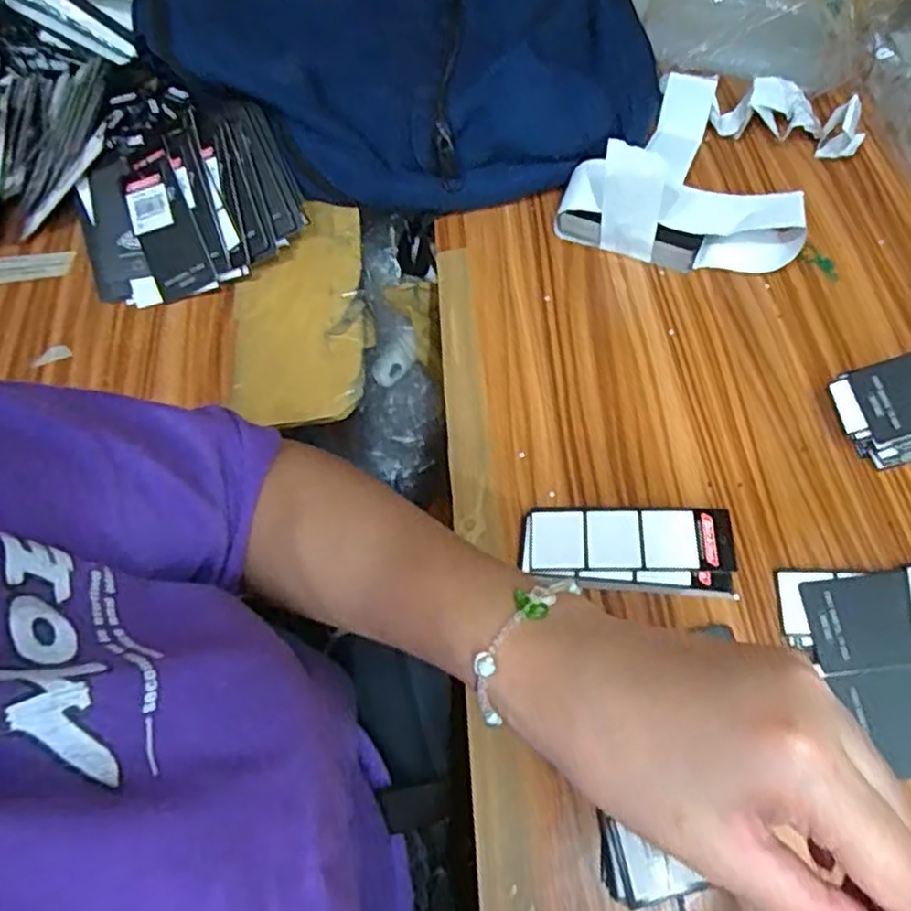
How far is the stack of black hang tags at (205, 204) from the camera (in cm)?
55.2
